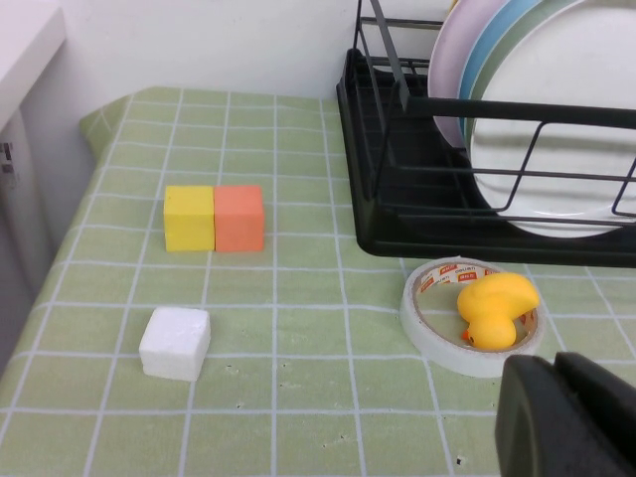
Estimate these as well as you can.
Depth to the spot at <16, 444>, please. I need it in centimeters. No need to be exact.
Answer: 33cm
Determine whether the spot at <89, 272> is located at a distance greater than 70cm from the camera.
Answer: No
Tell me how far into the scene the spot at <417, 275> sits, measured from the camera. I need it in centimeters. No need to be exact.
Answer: 45cm
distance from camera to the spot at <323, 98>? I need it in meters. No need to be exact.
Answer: 0.70m
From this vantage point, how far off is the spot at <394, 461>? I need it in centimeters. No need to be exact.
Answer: 34cm
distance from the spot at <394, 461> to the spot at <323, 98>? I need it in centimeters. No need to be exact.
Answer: 46cm
